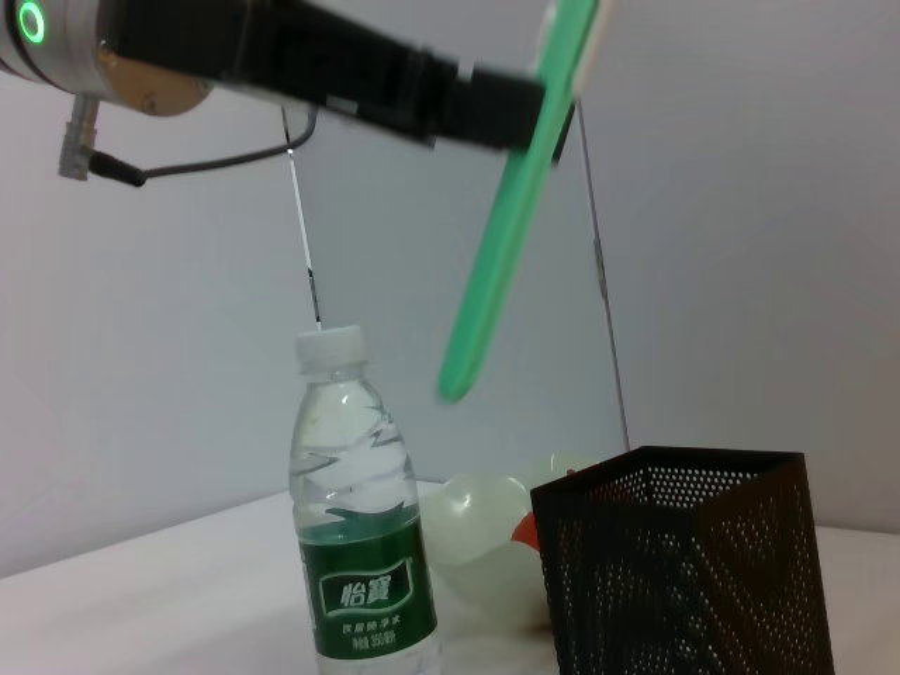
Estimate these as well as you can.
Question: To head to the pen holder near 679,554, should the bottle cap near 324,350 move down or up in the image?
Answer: down

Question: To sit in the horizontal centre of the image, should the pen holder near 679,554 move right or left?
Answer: left

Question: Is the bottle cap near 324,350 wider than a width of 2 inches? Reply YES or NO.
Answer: NO

